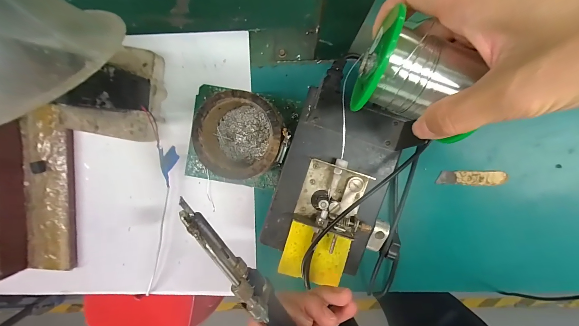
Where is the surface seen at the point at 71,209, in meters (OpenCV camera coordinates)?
(-0.304, 0.064, 0.351)

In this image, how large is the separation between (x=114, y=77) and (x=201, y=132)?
9.3cm

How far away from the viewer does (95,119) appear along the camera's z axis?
1.052 feet

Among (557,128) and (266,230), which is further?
(557,128)

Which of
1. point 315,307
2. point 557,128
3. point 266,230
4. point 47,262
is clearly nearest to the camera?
point 315,307

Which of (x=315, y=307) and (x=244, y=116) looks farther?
(x=244, y=116)

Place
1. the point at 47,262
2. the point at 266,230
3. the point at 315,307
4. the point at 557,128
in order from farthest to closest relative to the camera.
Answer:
1. the point at 47,262
2. the point at 557,128
3. the point at 266,230
4. the point at 315,307

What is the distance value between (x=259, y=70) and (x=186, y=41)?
99mm

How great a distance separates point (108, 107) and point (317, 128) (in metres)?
0.203

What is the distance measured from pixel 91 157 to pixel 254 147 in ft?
0.755

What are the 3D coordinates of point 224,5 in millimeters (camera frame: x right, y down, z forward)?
(-85, -206, 329)

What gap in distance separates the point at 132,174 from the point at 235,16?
0.843 feet

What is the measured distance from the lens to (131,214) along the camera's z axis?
0.356 metres

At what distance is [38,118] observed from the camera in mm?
320

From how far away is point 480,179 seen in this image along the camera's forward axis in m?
0.323

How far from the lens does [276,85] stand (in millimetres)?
327

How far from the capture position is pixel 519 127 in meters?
0.326

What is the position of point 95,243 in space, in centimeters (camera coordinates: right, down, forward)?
(-28.5, 11.9, 37.0)

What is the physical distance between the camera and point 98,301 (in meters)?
0.727

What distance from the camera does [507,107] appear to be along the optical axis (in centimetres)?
11.6

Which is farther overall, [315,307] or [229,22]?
[229,22]

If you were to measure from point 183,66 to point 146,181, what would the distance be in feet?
0.548

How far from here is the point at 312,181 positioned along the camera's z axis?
0.867 feet
